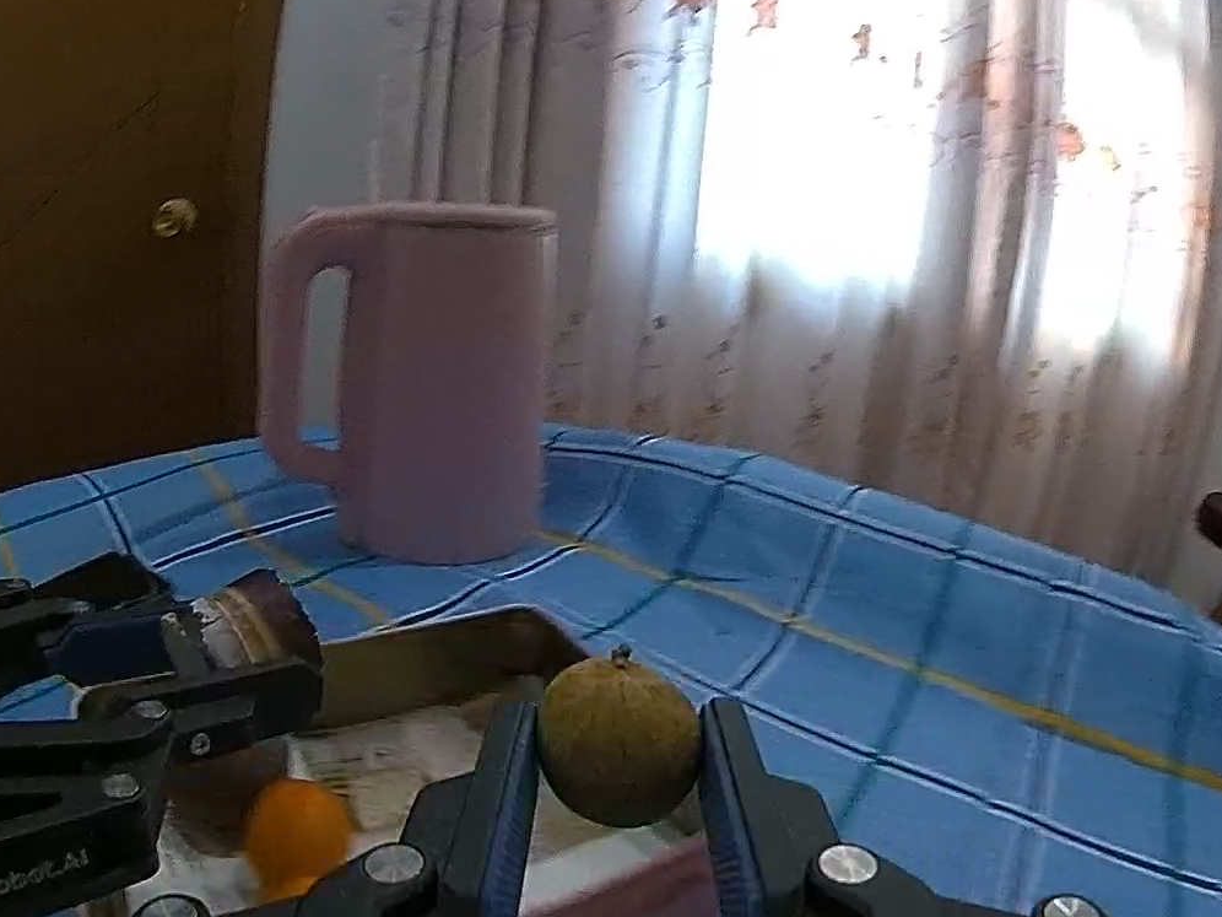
If the fingers spread to 1.3 cm, is the round brownish-green fruit near (618, 729) narrow enough for them?
Answer: no
To get the orange fruit near (298, 824) over to the round brownish-green fruit near (618, 729), would it have to go right or left in the image?
Answer: right
is the orange fruit near (298, 824) farther from the camera than the round brownish-green fruit near (618, 729) or closer? one word please
Answer: farther
